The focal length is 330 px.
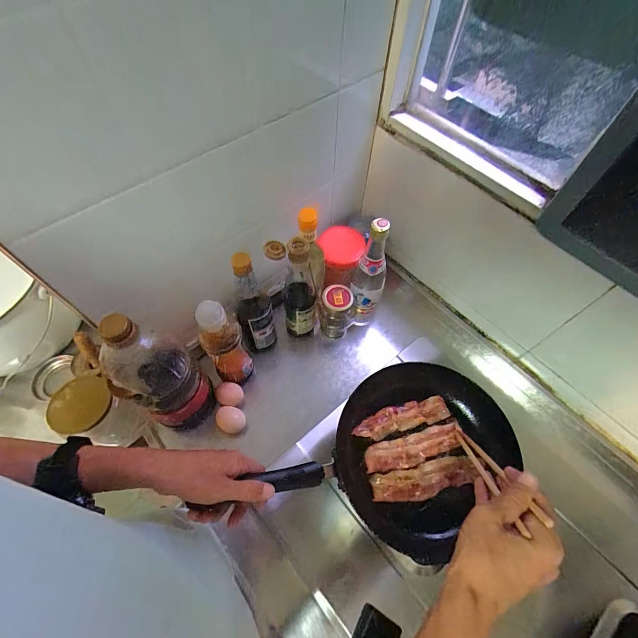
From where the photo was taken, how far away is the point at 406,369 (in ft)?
1.735

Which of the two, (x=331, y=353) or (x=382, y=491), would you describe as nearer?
(x=382, y=491)

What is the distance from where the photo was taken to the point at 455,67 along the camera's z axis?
59.5 centimetres

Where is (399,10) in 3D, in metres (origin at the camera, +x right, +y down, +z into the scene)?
(0.113, -0.431, 0.468)

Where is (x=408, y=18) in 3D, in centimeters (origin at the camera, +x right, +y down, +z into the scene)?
(12.0, -40.1, 44.7)

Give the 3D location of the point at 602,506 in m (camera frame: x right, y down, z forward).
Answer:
(0.541, 0.358, 0.638)

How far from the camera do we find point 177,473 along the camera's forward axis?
36.8 centimetres

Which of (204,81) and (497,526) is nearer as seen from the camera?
(204,81)

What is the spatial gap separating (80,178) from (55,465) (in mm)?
300

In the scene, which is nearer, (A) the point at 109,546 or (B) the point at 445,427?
(A) the point at 109,546

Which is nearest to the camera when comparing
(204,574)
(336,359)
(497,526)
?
(497,526)

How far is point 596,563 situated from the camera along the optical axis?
0.629 metres

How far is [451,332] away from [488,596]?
20.42 inches

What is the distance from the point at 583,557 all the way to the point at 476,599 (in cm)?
58.9

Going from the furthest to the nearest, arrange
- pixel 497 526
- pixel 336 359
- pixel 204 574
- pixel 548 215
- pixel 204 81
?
pixel 336 359 → pixel 548 215 → pixel 204 574 → pixel 497 526 → pixel 204 81

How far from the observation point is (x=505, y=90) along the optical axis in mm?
645

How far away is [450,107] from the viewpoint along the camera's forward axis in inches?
24.18

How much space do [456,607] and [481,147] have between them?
1.845 ft

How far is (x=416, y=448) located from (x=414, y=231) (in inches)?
17.16

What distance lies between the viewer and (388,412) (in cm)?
54.6

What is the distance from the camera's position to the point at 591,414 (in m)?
0.582

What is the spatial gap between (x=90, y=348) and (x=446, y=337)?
0.699 m

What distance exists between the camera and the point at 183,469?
0.373 metres
